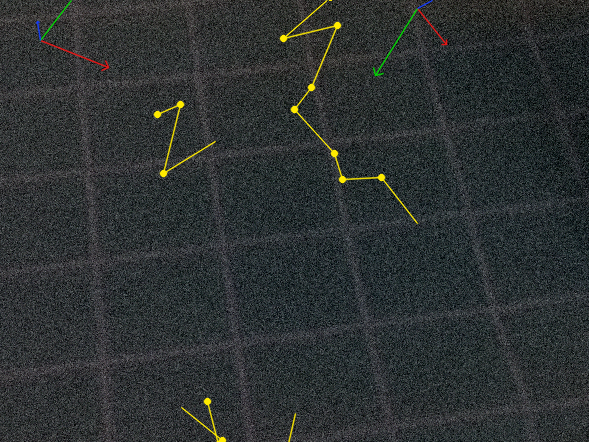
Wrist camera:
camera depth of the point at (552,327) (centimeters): 39.4
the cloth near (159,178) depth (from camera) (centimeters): 41.8
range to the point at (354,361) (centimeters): 38.5
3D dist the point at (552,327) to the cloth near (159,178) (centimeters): 15.9
